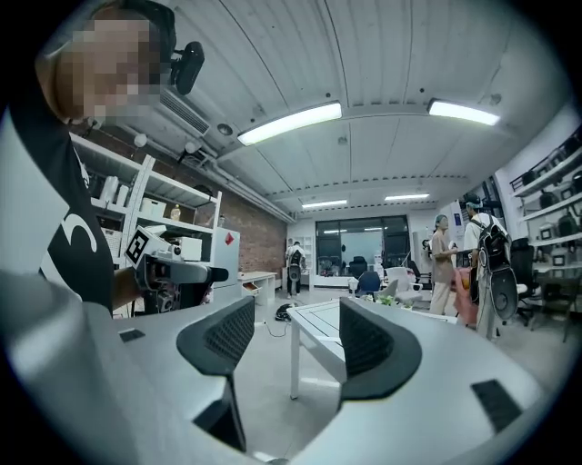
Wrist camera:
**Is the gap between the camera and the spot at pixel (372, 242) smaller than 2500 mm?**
no

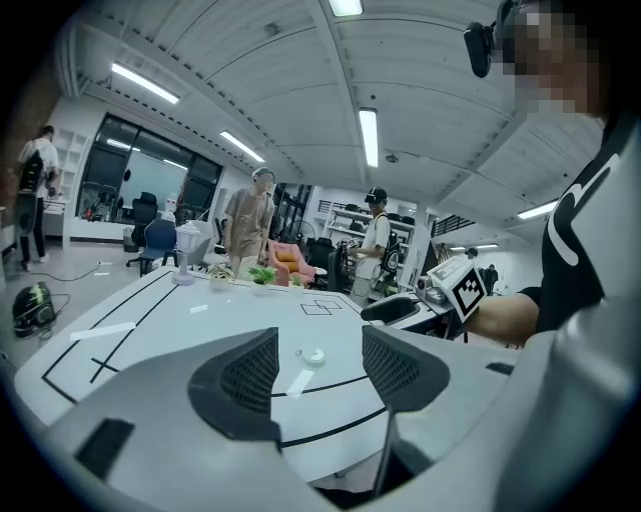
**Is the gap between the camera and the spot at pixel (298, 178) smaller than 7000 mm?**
yes

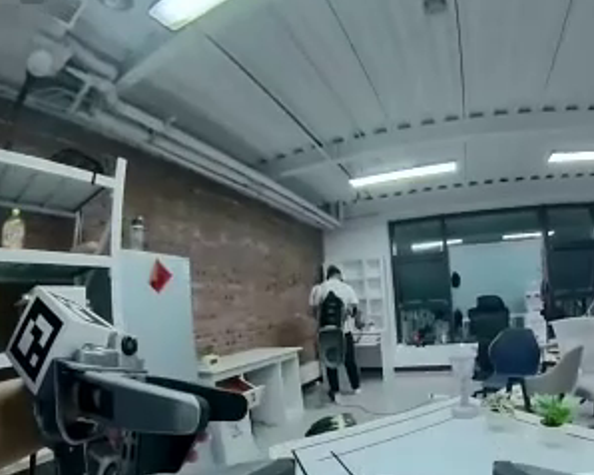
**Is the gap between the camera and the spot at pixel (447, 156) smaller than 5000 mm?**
yes

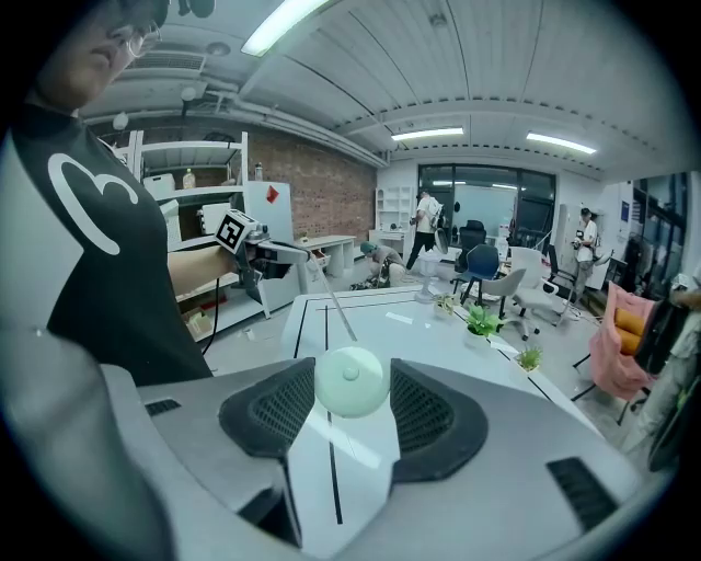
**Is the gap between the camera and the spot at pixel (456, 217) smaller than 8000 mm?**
yes

